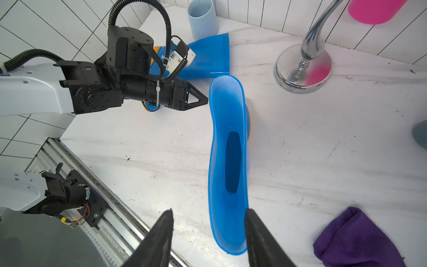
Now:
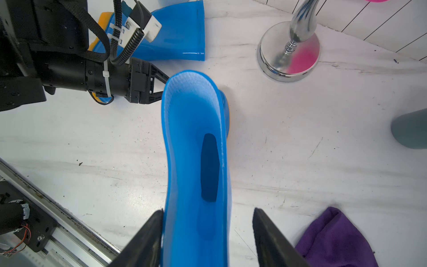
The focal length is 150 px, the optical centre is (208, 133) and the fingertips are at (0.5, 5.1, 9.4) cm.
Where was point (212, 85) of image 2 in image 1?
[240, 85]
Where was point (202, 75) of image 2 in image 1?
[233, 78]
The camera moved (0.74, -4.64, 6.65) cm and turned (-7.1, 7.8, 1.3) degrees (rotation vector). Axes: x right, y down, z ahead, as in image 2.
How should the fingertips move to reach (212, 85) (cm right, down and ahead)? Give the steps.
In image 1: (240, 85)
Lens distortion: small, but non-square pixels can throw off triangulation
Depth by eye ≈ 10.3 cm
Right of the camera ≈ 0.3 cm
Down from the camera ≈ -3.1 cm
From the fingertips = (right, down, depth) − fingertips = (0.3, -3.1, 10.3) − (0.5, 5.1, 9.4) = (-0.2, -8.2, 0.9) cm
Would closing now pinch that exact spot? no
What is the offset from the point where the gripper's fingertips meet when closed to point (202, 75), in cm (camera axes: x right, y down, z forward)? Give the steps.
In image 1: (233, 78)
Lens distortion: small, but non-square pixels can throw off triangulation
Depth by eye ≈ 10.3 cm
Right of the camera ≈ -0.4 cm
Down from the camera ≈ -3.7 cm
From the fingertips = (right, down, depth) − fingertips = (-0.4, -3.7, 10.3) − (0.5, 5.1, 9.4) = (-0.9, -8.8, 0.9) cm
Would closing now pinch that exact spot? no
